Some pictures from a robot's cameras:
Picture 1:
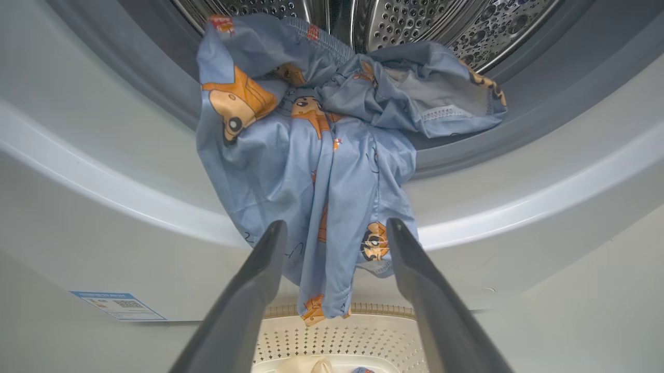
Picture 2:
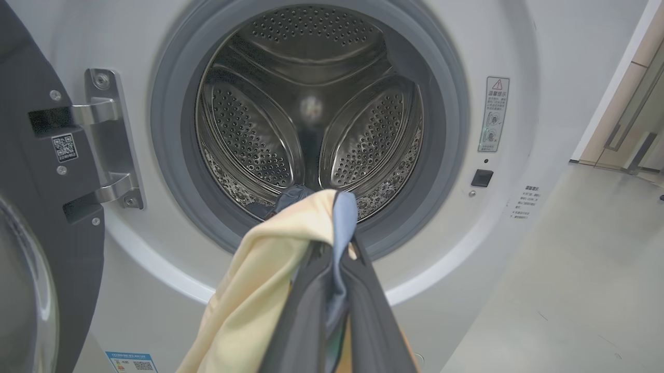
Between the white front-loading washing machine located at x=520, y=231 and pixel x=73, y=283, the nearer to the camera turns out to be pixel x=73, y=283.
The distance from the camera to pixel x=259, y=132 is 56.2cm.
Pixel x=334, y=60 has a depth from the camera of 48.7cm.
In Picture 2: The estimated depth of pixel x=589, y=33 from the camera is 22.7cm.
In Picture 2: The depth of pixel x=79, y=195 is 20.2cm.
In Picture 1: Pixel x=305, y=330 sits 28.3cm from the camera.
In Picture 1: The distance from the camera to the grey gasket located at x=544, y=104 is 14.9cm.
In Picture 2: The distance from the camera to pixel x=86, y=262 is 21.8cm.
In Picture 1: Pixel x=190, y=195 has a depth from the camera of 18.5cm.
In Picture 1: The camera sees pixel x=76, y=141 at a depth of 14.4cm.
